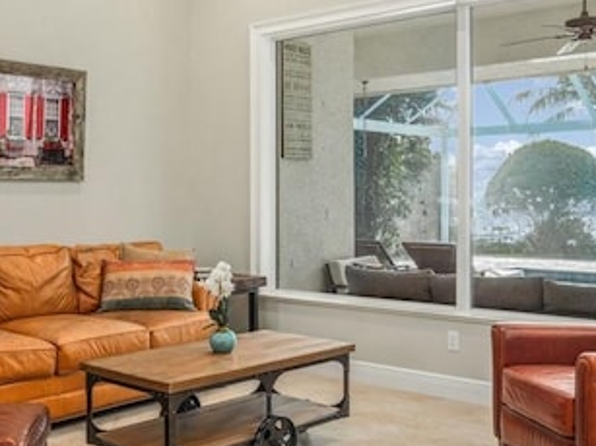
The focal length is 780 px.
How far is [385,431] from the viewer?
4.17m

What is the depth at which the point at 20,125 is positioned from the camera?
4.93 meters

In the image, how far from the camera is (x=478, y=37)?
4961 millimetres

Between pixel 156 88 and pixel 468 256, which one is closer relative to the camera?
pixel 468 256

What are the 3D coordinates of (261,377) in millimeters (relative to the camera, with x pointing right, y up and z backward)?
(-173, -702, -3566)

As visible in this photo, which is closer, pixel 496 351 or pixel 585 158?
pixel 496 351

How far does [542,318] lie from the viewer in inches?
185

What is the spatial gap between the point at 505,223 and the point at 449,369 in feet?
3.16

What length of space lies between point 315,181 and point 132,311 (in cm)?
180

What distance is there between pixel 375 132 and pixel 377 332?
4.62 ft

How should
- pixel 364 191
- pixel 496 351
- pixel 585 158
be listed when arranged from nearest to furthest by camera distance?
1. pixel 496 351
2. pixel 585 158
3. pixel 364 191

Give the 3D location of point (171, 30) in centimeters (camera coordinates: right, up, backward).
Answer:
(-99, 152, -601)

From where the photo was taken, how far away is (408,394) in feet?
16.2

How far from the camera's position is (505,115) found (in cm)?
494

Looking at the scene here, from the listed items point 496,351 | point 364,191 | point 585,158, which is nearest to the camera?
point 496,351

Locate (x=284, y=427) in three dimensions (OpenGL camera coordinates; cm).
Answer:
(-7, -92, -354)

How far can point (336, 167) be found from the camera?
5.79m

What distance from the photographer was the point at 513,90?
4.92 meters

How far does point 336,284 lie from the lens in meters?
5.67

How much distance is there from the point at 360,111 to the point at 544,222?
60.5 inches

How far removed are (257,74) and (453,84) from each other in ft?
4.88

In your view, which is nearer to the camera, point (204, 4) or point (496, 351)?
point (496, 351)

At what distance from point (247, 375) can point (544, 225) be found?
2.29 m
